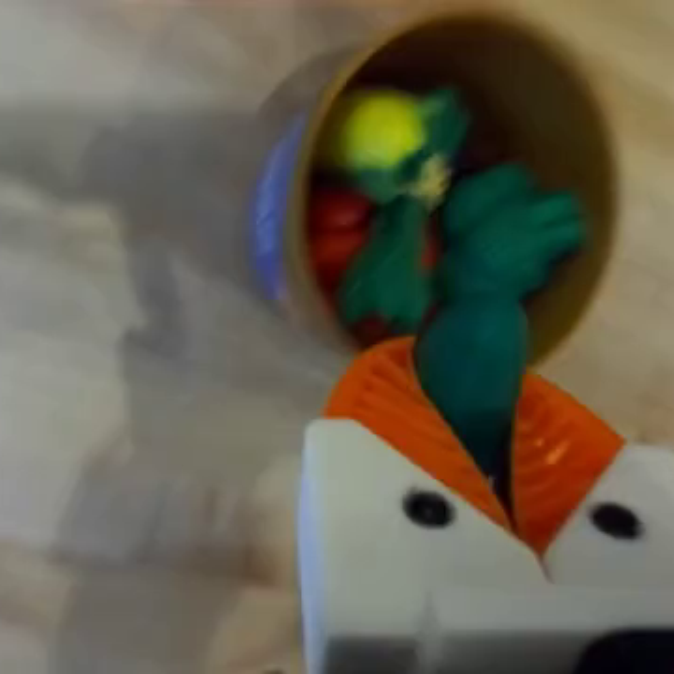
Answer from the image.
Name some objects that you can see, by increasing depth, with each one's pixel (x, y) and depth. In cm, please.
yellow ball: [366, 130]; 23.5 cm
cylindrical cardboard container: [527, 98]; 27.5 cm

